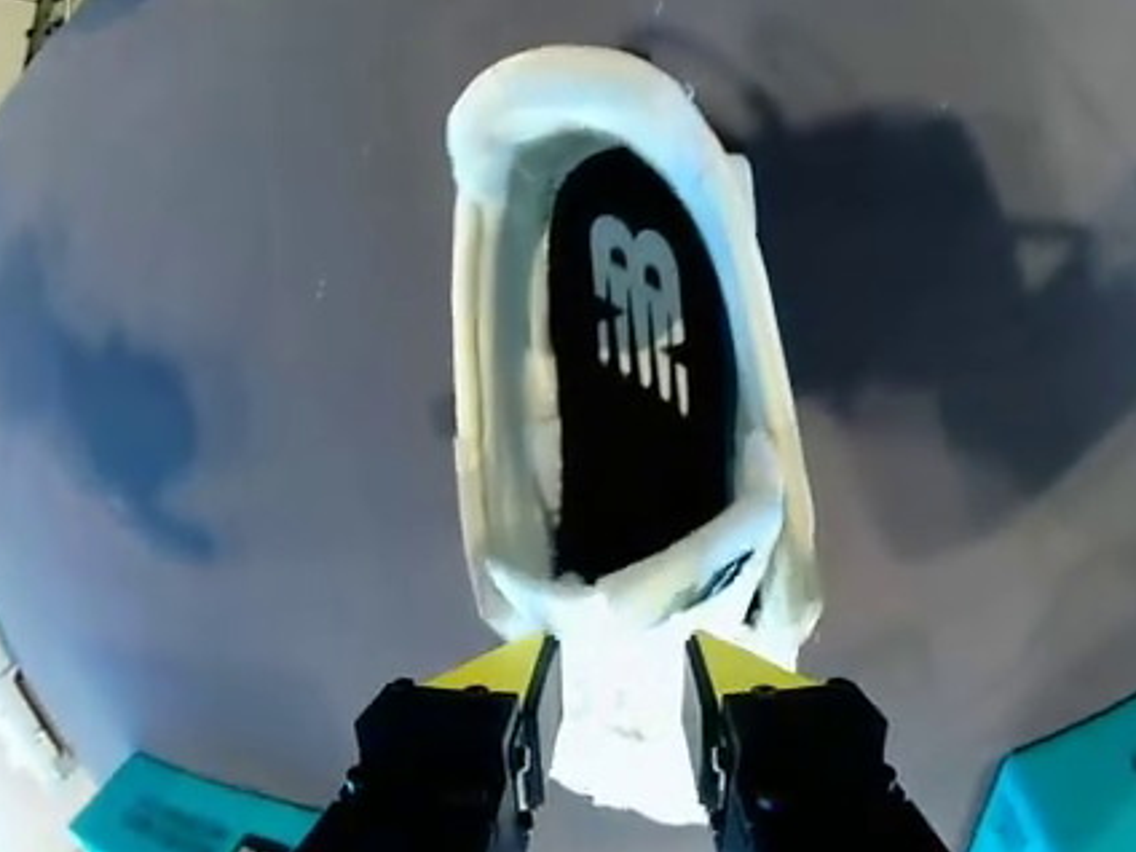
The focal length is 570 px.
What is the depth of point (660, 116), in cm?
9.1
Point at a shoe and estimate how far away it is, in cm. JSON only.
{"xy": [630, 464], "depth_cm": 18.1}
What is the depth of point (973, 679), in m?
0.236
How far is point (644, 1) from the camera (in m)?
0.177
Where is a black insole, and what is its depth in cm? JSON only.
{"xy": [641, 344], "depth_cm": 17.0}
